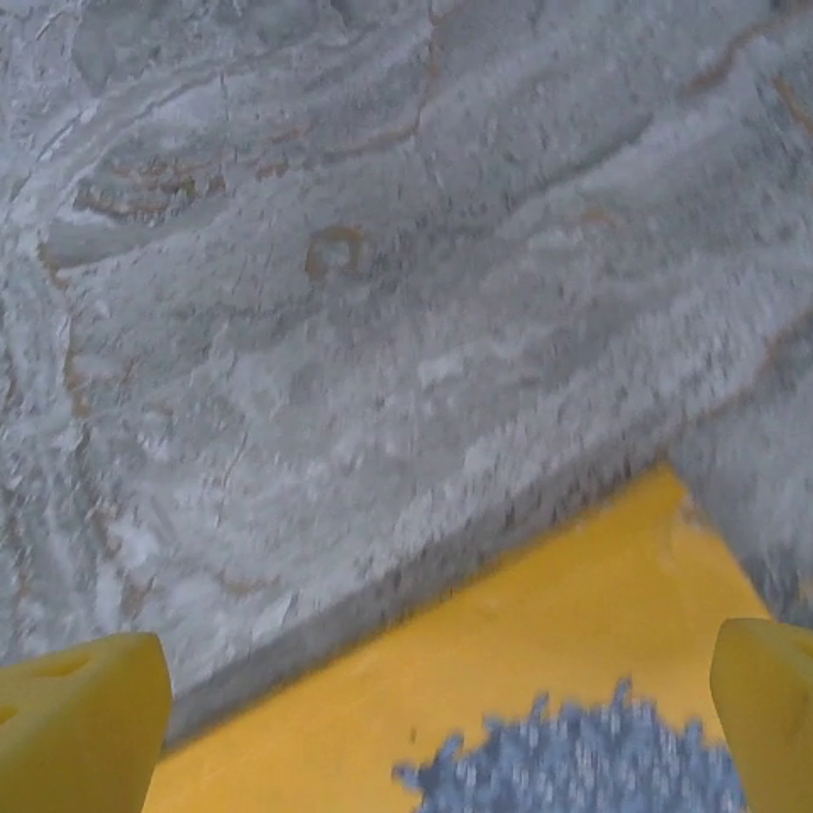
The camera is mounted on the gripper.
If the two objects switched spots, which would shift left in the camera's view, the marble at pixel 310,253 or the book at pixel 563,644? the book
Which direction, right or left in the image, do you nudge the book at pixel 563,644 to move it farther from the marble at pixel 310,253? right
